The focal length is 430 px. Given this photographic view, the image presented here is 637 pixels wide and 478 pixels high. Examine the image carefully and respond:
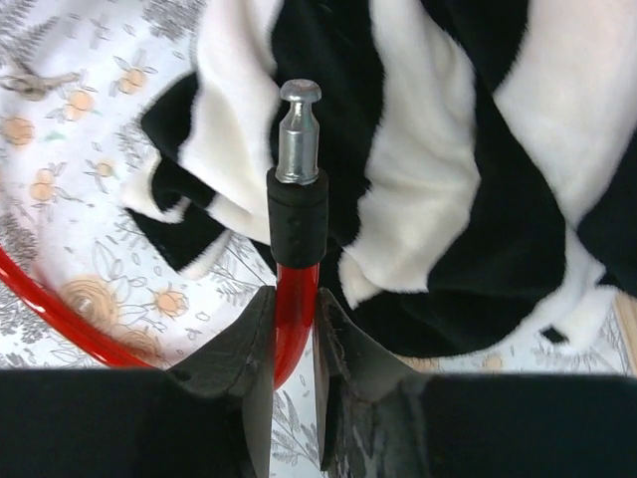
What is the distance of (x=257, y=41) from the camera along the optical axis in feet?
0.600

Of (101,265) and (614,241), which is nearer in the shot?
(614,241)

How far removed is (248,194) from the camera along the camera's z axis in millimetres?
195

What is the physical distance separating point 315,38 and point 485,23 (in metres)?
0.061

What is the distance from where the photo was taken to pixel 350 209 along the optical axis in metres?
0.196

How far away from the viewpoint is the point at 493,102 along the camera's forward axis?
168mm

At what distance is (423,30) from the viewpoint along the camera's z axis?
16.0cm

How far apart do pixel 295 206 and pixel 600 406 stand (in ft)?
0.268

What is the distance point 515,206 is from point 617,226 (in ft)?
0.119

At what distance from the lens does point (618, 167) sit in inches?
6.27

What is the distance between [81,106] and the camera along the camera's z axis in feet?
0.824

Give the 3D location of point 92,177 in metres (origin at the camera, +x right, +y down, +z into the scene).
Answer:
(-0.138, -0.037, 0.255)

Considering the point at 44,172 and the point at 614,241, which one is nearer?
the point at 614,241

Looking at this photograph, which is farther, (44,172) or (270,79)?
(44,172)

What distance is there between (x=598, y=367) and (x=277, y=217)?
259mm

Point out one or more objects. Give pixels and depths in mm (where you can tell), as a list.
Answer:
- black-and-white striped cloth (469, 149): 192 mm
- red cable (294, 300)

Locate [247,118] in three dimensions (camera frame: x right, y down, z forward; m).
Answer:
(-0.030, -0.051, 0.180)

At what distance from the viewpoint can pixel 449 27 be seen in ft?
0.524
